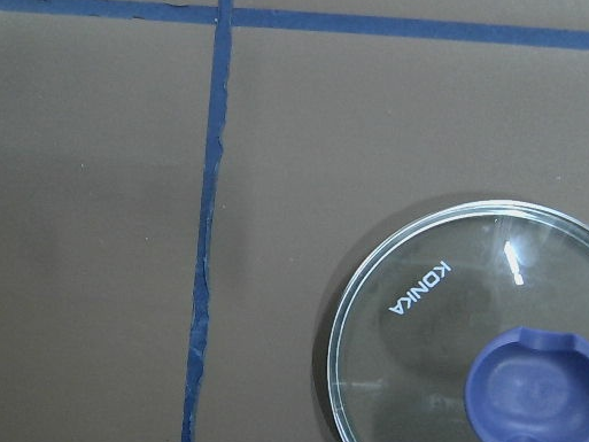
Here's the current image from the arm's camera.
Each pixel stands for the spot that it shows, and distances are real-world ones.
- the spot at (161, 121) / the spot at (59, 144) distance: 5.7 cm
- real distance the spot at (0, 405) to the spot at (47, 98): 16.9 cm
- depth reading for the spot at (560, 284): 28.5 cm
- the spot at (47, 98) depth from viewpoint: 28.7 cm
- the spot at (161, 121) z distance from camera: 28.7 cm
